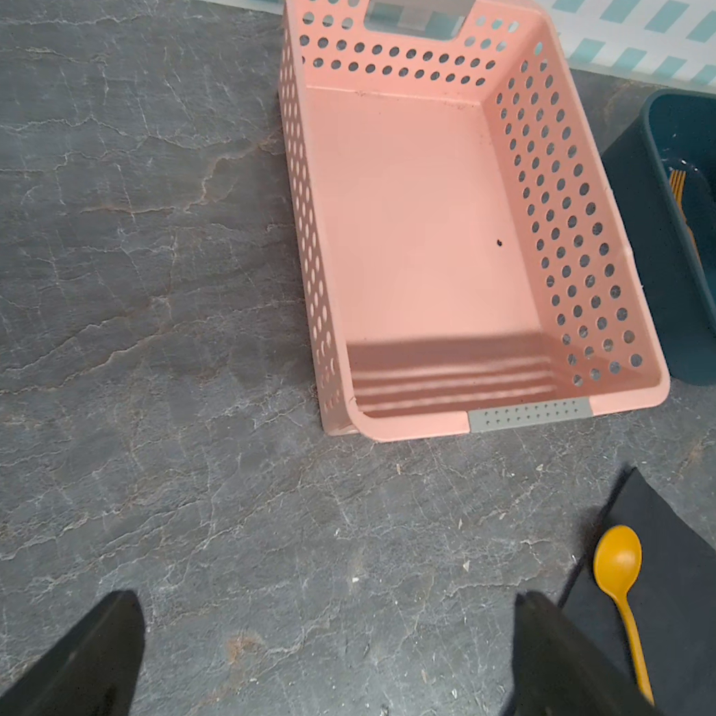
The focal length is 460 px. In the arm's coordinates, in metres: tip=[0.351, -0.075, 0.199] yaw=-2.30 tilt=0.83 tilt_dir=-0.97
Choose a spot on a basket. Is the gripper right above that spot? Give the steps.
Basket: at (563, 245)
Going straight down, the gripper lands at: (237, 565)
Error right in the image ≈ 0.228 m
Error up in the image ≈ 0.205 m
Image right, in the arm's axes = (cos(yaw), sin(yaw)) = (cos(-2.30), sin(-2.30)) = (-0.666, -0.746)
Image up, in the arm's axes = (-sin(yaw), cos(yaw)) = (0.746, -0.666)
Move = error right × image right + error up × image up = 0.228 × (-0.666, -0.746) + 0.205 × (0.746, -0.666) = (0.001, -0.307) m
Target = tip + move = (0.351, -0.075) + (0.001, -0.307) = (0.352, -0.382) m
Distance to move = √(0.001² + (-0.307)²) = 0.307 m
Lined up (within 0.02 m)? 0.307 ≥ 0.02, so no
